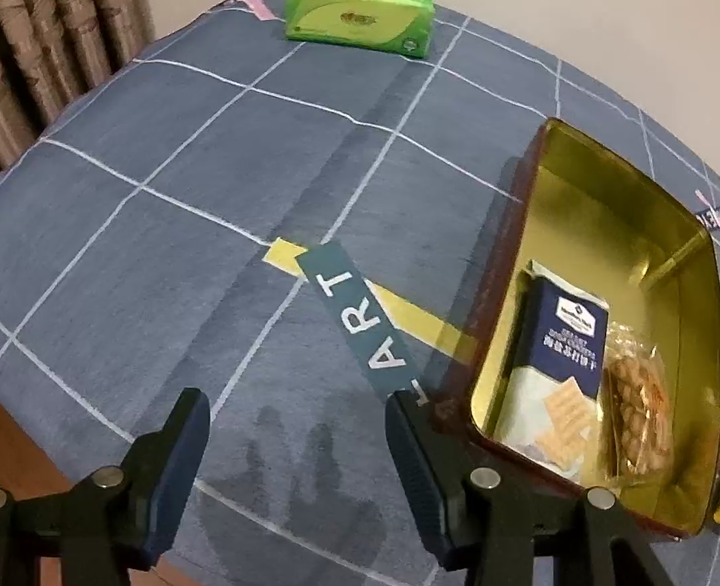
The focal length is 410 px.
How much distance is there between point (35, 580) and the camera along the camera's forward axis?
44 millimetres

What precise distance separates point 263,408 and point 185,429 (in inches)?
3.66

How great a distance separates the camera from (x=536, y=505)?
0.235 feet

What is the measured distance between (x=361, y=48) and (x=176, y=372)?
1.063ft

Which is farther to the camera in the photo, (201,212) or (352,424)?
(201,212)

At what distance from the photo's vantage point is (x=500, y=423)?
0.604ft

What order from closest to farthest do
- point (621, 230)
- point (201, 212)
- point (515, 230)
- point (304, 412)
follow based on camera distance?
point (304, 412) < point (515, 230) < point (201, 212) < point (621, 230)

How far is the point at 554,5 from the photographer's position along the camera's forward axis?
1.207 ft

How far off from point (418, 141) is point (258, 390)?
0.202 m

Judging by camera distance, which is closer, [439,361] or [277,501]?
[277,501]

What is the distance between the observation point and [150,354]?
7.12 inches

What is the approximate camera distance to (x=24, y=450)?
52.7cm

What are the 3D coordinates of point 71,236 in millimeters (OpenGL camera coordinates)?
(-173, 35, -202)

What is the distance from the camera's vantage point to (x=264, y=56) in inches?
12.34

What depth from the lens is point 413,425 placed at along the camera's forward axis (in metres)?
0.094

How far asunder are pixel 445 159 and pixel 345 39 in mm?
165

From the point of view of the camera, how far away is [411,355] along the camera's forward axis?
205mm

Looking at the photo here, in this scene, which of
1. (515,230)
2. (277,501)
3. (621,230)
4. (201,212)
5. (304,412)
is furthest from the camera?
(621,230)

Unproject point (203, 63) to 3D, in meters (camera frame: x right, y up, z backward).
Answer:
(-0.130, 0.202, -0.299)

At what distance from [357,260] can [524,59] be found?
0.357m

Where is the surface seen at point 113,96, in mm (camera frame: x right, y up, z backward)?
(-198, 164, -266)

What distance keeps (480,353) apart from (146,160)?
0.234m
